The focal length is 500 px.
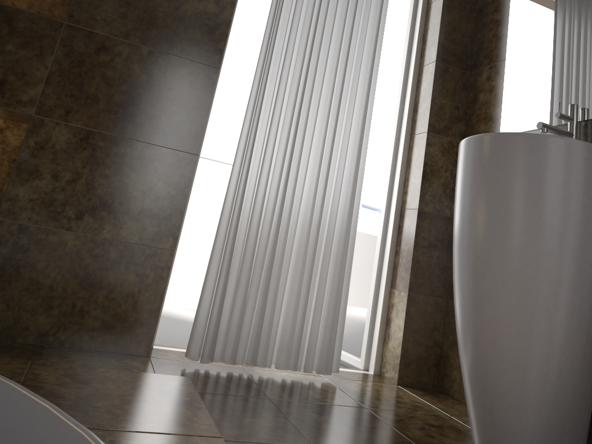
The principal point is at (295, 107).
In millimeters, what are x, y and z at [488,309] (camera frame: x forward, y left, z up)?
(1424, -548, -576)

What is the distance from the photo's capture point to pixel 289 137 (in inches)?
80.3

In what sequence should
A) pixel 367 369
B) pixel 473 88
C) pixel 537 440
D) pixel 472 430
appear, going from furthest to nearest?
pixel 473 88
pixel 367 369
pixel 472 430
pixel 537 440

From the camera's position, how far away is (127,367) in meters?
1.55

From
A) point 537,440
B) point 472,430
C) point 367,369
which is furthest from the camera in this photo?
point 367,369

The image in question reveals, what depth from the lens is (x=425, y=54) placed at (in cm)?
251

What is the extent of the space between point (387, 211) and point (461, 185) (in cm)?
80

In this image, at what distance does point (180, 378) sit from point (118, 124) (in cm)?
98

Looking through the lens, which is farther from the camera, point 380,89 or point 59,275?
point 380,89

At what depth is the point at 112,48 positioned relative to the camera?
187cm

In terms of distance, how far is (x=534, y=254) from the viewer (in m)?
1.39

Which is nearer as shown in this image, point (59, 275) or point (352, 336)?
point (59, 275)

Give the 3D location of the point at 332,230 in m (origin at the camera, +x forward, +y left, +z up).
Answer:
(1.99, -0.15, -0.49)

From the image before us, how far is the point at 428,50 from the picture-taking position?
2499mm

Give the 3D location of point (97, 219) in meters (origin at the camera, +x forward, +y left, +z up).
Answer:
(1.74, 0.69, -0.39)

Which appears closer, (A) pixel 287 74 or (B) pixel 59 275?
(B) pixel 59 275

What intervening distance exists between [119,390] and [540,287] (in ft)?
3.58

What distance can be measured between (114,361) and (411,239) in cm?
126

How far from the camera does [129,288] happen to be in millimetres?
1735

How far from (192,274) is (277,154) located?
2.63 m

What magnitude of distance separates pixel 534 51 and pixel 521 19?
0.20m

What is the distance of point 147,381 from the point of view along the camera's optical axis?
1048 mm

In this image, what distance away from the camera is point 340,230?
2.00 meters
